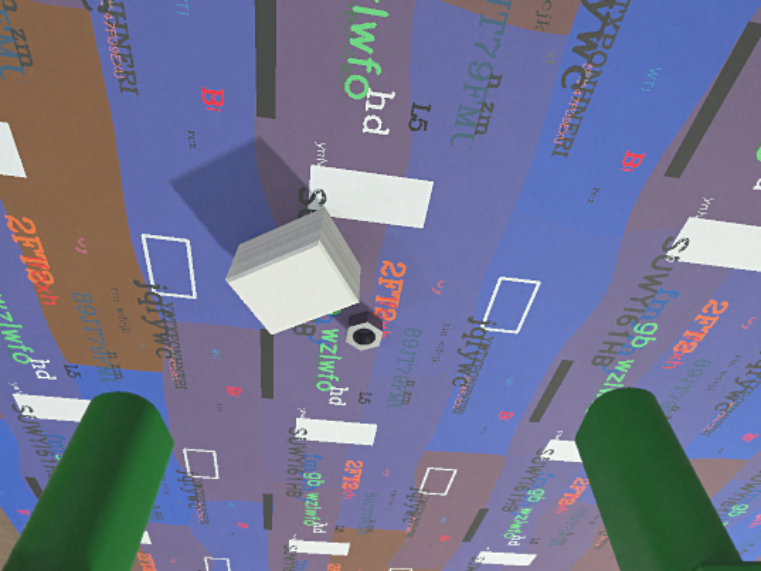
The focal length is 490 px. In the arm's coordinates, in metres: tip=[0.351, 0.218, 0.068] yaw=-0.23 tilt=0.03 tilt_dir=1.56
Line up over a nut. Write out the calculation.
Nut: pixel (364, 337)
Where the gripper would land: (376, 182)
Gap right in the picture ≈ -0.006 m
Gap up in the picture ≈ -0.078 m
Picture right, in the arm's axes = (cos(yaw), sin(yaw)) = (cos(-0.23), sin(-0.23)) = (0.974, -0.228)
Picture up, in the arm's axes = (-sin(yaw), cos(yaw)) = (0.228, 0.974)
Move = gap right · picture right + gap up · picture up = -0.006 · (0.974, -0.228) + (-0.078) · (0.228, 0.974) = (-0.024, -0.075) m
Target = tip + move = (0.351, 0.218) + (-0.024, -0.075) = (0.327, 0.143) m
Distance to move = √((-0.024)² + (-0.075)²) = 0.079 m
Lined up before the move (within 0.02 m)? 0.079 ≥ 0.02, so no
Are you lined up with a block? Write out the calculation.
Block: pixel (296, 272)
Where the gripper would land: (376, 182)
Gap right in the picture ≈ -0.030 m
Gap up in the picture ≈ -0.022 m
Picture right, in the arm's axes = (cos(yaw), sin(yaw)) = (cos(-0.23), sin(-0.23)) = (0.974, -0.228)
Picture up, in the arm's axes = (-sin(yaw), cos(yaw)) = (0.228, 0.974)
Move = gap right · picture right + gap up · picture up = -0.030 · (0.974, -0.228) + (-0.022) · (0.228, 0.974) = (-0.034, -0.015) m
Target = tip + move = (0.351, 0.218) + (-0.034, -0.015) = (0.317, 0.203) m
Distance to move = √((-0.034)² + (-0.015)²) = 0.037 m
Lined up (within 0.02 m)? 0.037 ≥ 0.02, so no
